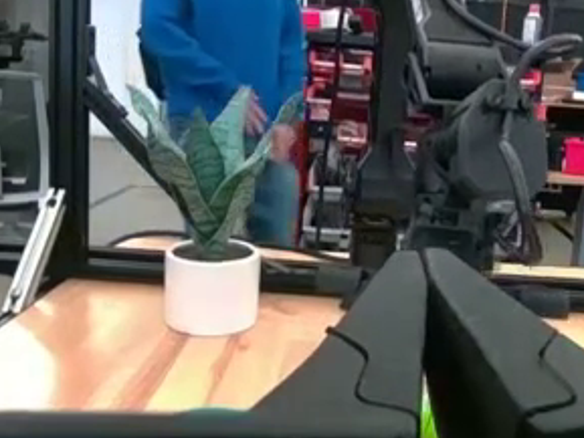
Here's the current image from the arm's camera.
(1) If you measured from the camera, would point <502, 436> or point <374, 124> be closer?
Solution: Point <502, 436>
(2) At what distance from the camera does point <421, 17> appear (centimetres)? Round it.
Solution: 53 cm
(3) How distant is point <463, 11> from point <110, 184> (centimetres)? Round it.
Solution: 330 cm
(4) Does point <110, 184> fall at a range of less than 170 cm from the camera? Write 1 for yes and 0 for no.
Solution: 0
(5) please estimate depth for point <31, 47>
Give it in centimetres. Round it.
Solution: 380 cm
(6) If you measured straight from point <502, 436> to point <31, 47> with a ruler, what would you get (centimetres)? Round it.
Solution: 414 cm
